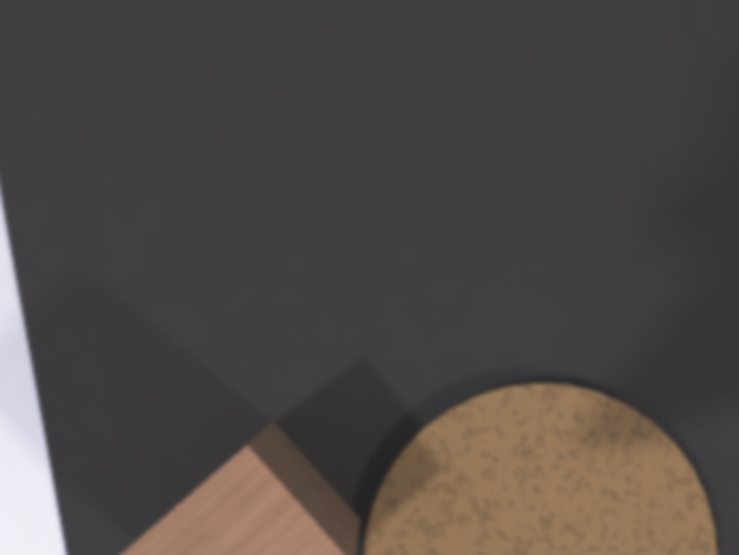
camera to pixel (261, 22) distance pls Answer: The depth is 22.8 centimeters.
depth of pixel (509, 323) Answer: The camera is 22.4 centimeters from pixel (509, 323).
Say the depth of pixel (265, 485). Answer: Around 18.3 centimeters.
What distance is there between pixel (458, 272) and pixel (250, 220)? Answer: The distance is about 5.2 centimeters.
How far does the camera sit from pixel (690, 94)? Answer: Roughly 22.5 centimeters.
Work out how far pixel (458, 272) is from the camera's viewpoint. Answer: The depth is 22.4 centimeters.
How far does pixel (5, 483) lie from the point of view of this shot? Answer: I'd estimate 22.6 centimeters.
